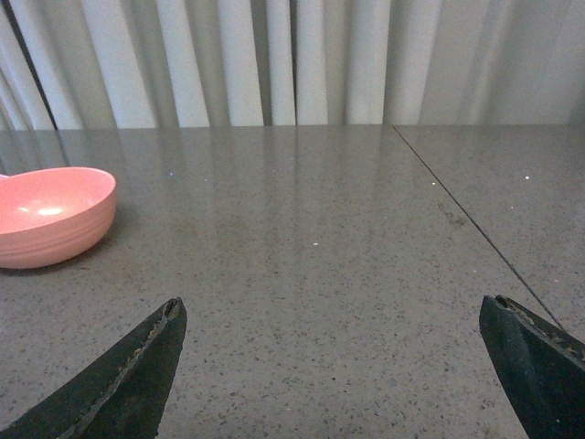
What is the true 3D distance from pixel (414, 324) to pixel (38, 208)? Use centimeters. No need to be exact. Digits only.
37
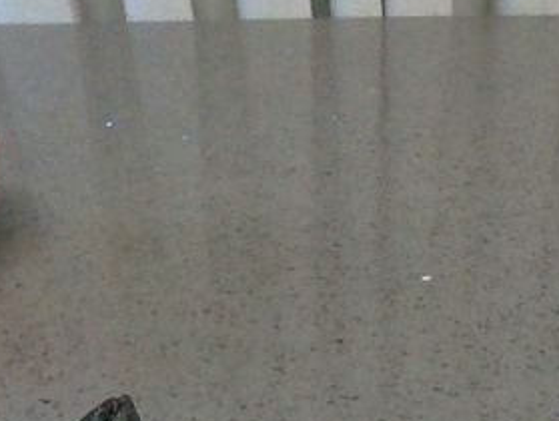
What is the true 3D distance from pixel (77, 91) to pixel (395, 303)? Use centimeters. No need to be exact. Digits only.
35
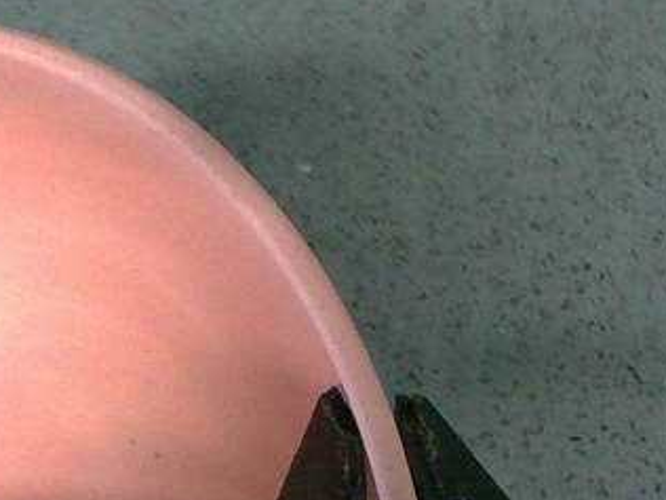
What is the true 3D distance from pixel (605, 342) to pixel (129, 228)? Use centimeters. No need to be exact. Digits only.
16
